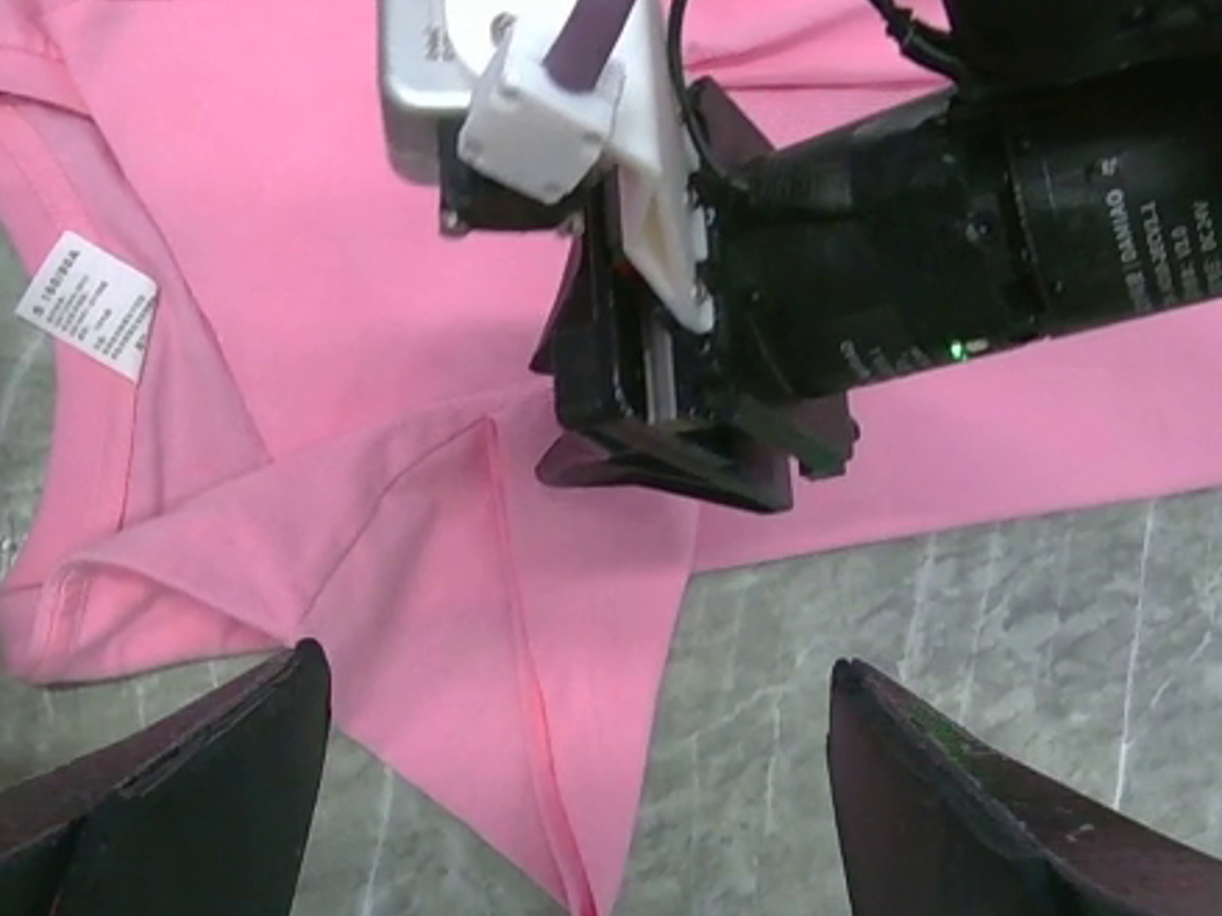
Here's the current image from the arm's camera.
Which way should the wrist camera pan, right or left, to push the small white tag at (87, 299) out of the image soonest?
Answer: Right
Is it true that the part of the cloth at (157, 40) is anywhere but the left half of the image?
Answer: No
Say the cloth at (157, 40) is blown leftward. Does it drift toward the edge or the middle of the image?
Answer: The edge
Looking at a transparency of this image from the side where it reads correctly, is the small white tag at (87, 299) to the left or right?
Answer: Left
